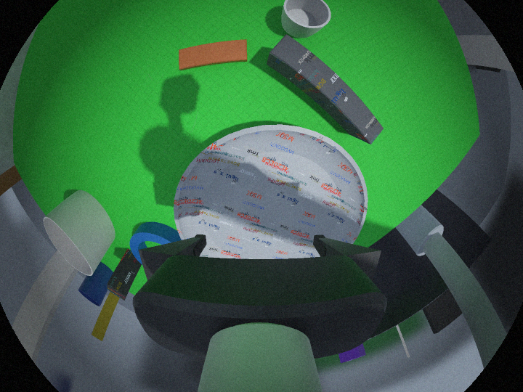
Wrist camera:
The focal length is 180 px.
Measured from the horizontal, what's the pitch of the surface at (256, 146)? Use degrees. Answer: 28
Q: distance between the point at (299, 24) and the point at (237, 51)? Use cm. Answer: 6
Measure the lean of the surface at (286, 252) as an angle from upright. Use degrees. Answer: 90
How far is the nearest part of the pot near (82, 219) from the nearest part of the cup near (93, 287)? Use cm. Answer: 10
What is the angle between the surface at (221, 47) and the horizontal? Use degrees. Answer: 0
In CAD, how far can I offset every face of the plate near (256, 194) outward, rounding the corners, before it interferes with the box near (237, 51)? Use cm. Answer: 6
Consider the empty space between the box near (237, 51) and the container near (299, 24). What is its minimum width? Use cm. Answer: 4
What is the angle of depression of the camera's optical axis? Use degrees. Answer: 60
